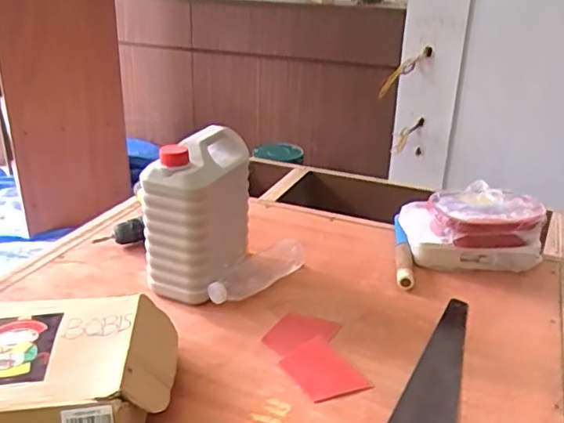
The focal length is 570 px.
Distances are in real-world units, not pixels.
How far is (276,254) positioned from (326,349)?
0.696 ft

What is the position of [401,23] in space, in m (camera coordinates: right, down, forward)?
(0.341, -0.538, 1.635)

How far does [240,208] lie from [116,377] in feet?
1.164

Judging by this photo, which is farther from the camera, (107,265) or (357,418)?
(107,265)

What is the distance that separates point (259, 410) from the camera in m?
0.684

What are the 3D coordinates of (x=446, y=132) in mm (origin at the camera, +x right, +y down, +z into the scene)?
(518, -248, 1808)

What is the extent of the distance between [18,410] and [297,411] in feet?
0.995

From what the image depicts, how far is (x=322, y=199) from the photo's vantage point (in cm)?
134.2

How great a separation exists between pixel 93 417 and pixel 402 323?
1.466ft

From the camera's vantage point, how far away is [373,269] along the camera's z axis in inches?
37.82

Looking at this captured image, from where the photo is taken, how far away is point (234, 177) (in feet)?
2.807

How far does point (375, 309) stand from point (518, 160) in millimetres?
1084

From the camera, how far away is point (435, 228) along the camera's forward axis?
3.079 ft

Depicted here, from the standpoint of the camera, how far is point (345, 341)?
79.0 cm

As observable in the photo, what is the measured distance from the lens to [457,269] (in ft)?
3.122

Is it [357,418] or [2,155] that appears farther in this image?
[2,155]

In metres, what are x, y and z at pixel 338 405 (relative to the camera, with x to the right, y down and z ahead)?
(0.067, 0.231, 0.683)

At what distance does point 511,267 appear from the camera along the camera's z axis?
956mm

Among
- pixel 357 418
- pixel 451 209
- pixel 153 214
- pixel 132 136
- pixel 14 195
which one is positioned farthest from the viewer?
pixel 132 136

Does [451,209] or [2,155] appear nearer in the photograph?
[451,209]

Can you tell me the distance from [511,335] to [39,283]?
72.8 cm

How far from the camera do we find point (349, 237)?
1.056 metres

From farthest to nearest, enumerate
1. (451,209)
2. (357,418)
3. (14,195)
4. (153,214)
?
(14,195) → (451,209) → (153,214) → (357,418)
